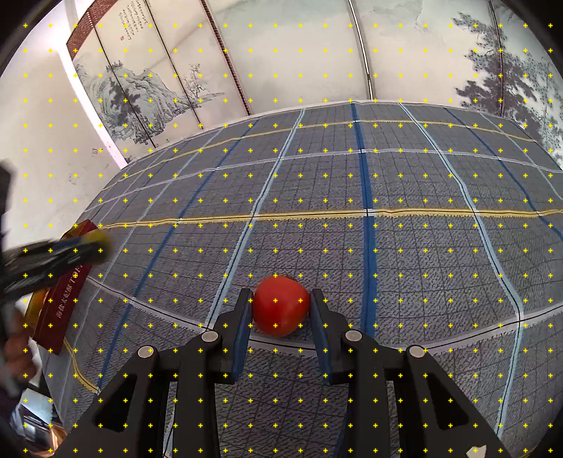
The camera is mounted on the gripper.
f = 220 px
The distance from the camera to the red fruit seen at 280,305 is ten centimetres.
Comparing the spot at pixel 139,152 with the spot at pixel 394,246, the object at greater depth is the spot at pixel 139,152.
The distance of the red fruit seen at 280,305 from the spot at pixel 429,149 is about twenty-six centimetres.
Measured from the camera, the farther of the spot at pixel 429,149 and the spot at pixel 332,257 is the spot at pixel 429,149.
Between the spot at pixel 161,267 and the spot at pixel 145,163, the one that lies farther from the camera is the spot at pixel 145,163.
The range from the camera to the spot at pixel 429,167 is nineteen centimetres.
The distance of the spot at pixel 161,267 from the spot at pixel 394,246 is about twenty-two centimetres.
